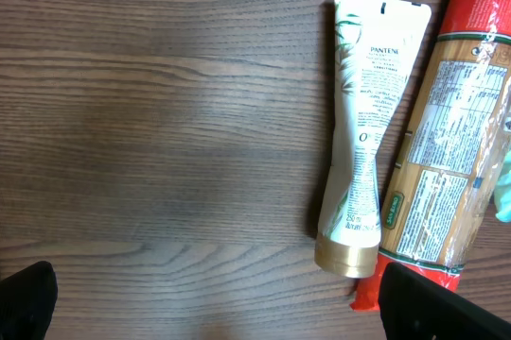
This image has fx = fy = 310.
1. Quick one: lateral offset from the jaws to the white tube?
Something like 12.4 cm to the right.
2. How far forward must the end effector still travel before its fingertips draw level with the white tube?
Approximately 17.7 cm.
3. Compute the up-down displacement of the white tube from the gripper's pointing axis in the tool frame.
Nudge it 6.9 cm up.
